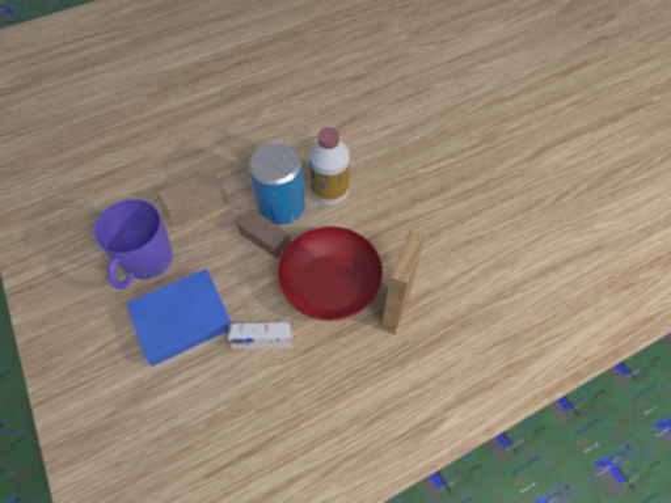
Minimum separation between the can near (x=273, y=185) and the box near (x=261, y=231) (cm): 0.7 cm
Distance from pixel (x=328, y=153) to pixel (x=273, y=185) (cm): 9.2 cm
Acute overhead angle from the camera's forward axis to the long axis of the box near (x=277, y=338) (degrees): 90°
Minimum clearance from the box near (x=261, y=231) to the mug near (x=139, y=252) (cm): 9.9 cm
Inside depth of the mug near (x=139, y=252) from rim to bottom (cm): 8.2 cm
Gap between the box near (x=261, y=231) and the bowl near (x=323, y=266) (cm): 1.5 cm
